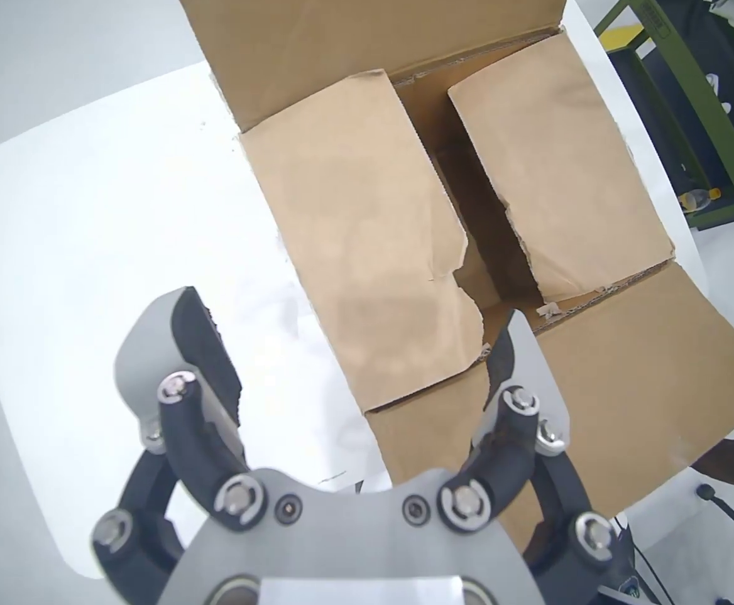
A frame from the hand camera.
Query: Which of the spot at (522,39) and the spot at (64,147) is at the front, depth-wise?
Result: The spot at (522,39).
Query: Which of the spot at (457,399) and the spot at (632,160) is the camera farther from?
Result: I think the spot at (632,160).
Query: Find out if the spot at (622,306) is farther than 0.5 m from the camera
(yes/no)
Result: No
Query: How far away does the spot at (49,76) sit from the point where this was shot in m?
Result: About 0.922 m from the camera.
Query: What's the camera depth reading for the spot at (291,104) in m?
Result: It's about 0.229 m away.
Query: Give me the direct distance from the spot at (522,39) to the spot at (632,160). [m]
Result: The distance is about 0.147 m.
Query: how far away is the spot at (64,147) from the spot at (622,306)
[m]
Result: Around 0.658 m.
